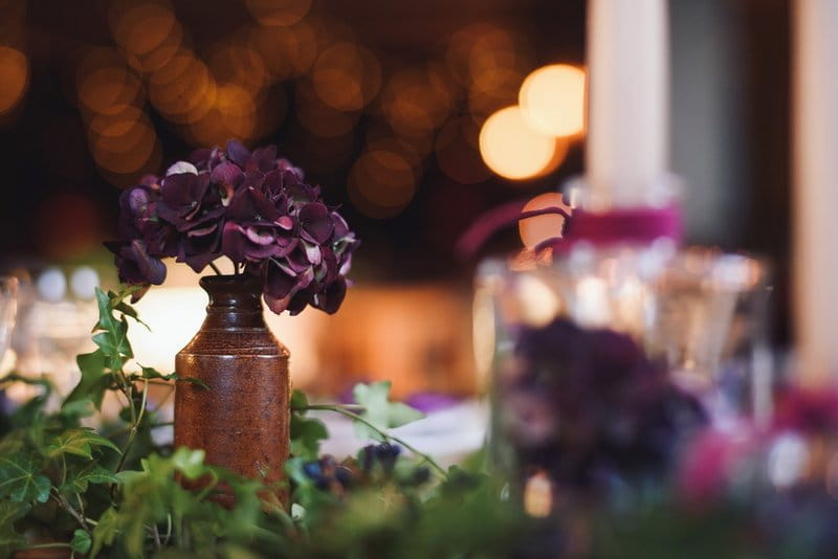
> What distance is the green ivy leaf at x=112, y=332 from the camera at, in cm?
80.1
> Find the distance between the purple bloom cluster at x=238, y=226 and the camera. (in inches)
30.4
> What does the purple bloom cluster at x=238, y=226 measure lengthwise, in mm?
131
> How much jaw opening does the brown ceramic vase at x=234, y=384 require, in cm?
6.1
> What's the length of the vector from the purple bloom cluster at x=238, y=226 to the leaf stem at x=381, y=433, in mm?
141
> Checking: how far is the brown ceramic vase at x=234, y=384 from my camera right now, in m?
0.775
